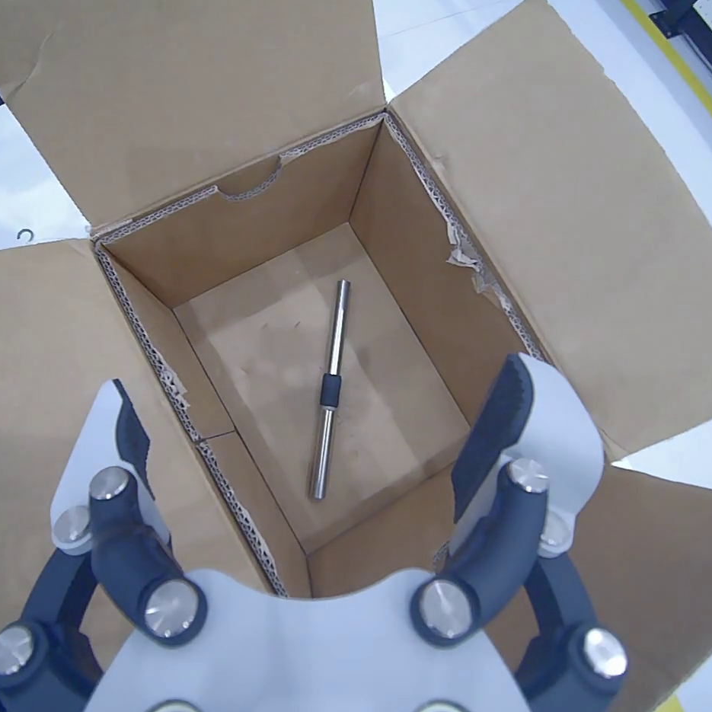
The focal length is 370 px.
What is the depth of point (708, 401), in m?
0.216
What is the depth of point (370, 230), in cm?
37.6
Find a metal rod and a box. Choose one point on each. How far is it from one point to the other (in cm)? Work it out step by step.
Metal rod: pixel (331, 381), depth ~ 36.9 cm
Box: pixel (199, 94), depth ~ 20.9 cm
Difference in the image plane ~ 20.5 cm
Depth difference = 36.9 - 20.9 = 16.0 cm
Straight-line distance = sqrt(difference in the image plane**2 + depth difference**2) = sqrt(20.5**2 + 16.0**2) = 26.0 cm
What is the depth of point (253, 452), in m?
0.368
